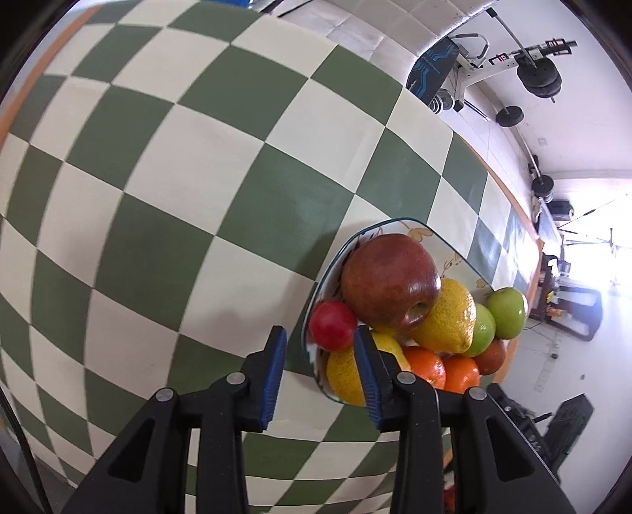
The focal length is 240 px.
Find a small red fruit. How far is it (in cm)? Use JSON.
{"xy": [333, 325], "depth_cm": 13.8}
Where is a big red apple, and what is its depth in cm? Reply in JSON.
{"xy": [389, 283], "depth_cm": 12.8}
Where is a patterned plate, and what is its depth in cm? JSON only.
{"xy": [454, 259], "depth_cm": 20.0}
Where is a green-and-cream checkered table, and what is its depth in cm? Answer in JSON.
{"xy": [166, 189], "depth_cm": 13.5}
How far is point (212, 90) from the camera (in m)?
0.133
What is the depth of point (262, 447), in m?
0.183
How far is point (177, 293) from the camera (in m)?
0.147
